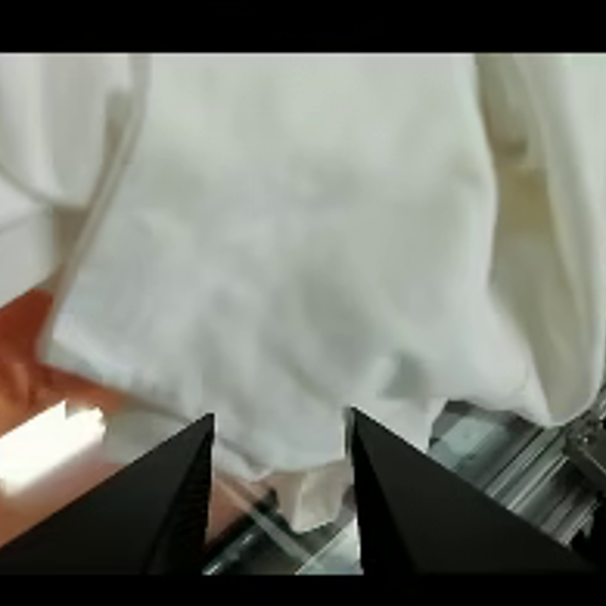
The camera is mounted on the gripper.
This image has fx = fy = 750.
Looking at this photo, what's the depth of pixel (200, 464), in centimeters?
About 14.1 cm.
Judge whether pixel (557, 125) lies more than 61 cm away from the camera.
No.
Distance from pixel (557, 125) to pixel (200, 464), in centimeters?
Approximately 25.4 cm.
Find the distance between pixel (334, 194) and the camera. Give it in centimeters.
Somewhere near 26.5 cm.
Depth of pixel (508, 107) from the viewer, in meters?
Roughly 0.320 m from the viewpoint.
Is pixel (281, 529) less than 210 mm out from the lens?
No.
